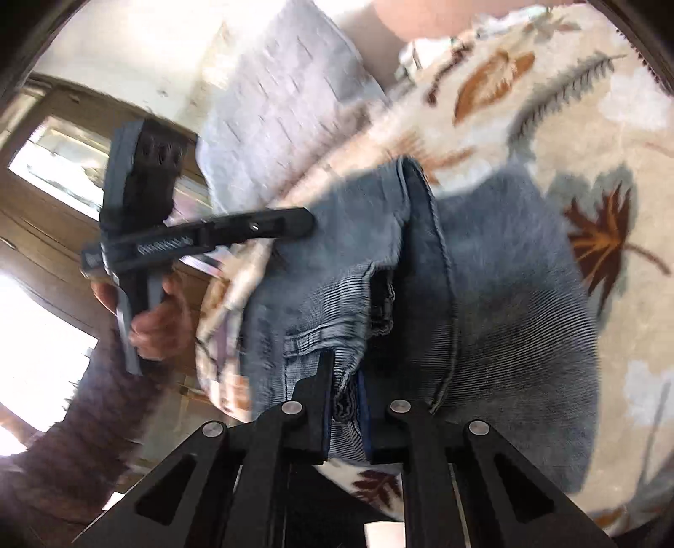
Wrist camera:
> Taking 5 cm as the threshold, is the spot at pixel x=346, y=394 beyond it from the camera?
yes
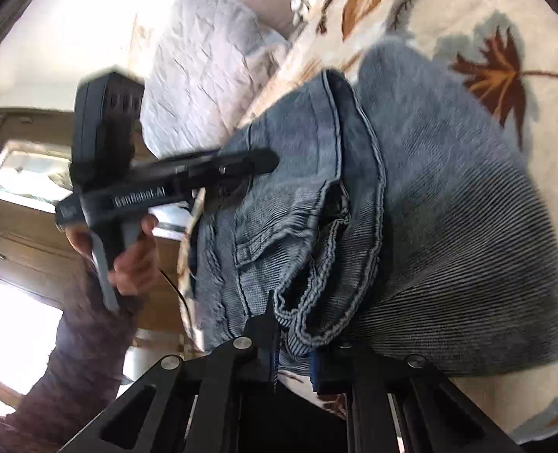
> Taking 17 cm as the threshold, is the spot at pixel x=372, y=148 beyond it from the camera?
no
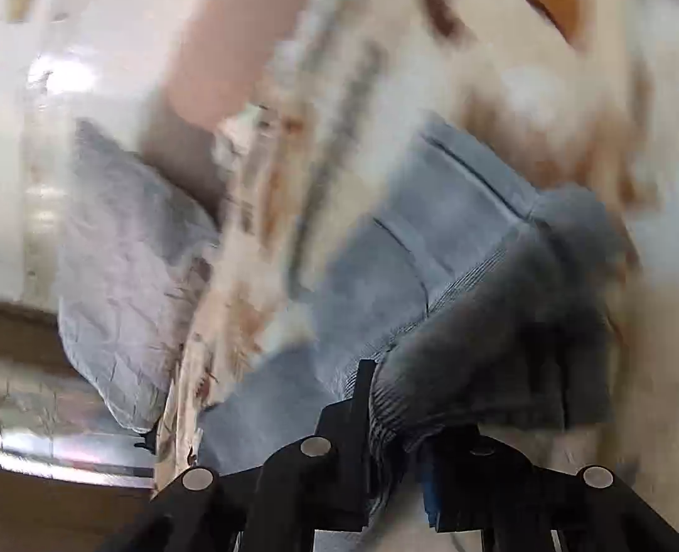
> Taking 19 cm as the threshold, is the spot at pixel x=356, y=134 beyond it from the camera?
yes
